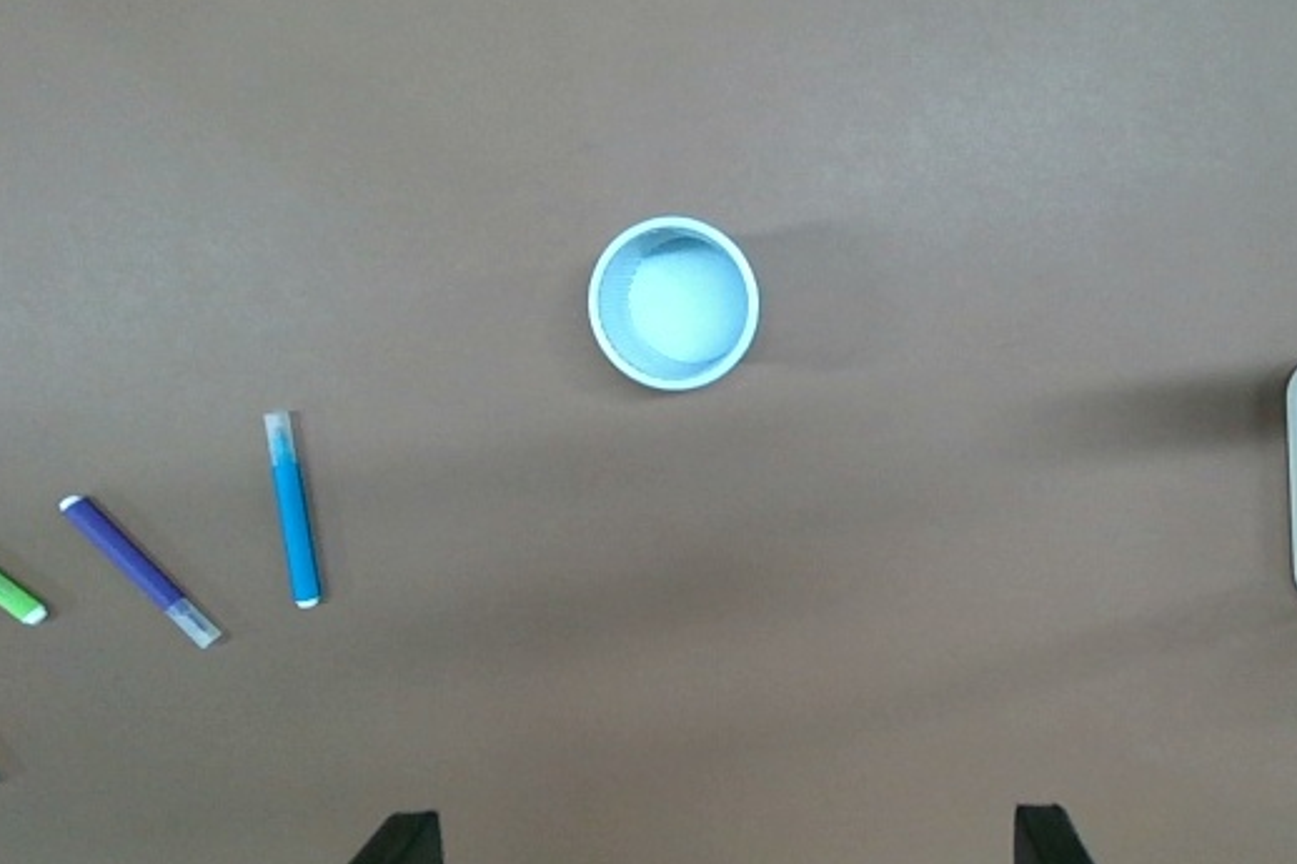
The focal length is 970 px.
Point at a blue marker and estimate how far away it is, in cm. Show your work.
Pixel: (279, 424)
Edge pixels: (276, 411), (309, 606)
Apparent size = √((309 - 276)² + (606 - 411)²) = 198 px
Physical size ≈ 13.1 cm
Depth = focal length · physical size / apparent size = 970 · 13.1 / 198 = 64.2 cm
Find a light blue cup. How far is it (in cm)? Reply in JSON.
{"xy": [674, 299], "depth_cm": 59.4}
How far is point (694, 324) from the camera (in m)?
0.597
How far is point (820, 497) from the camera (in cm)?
62.8
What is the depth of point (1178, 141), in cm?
57.4
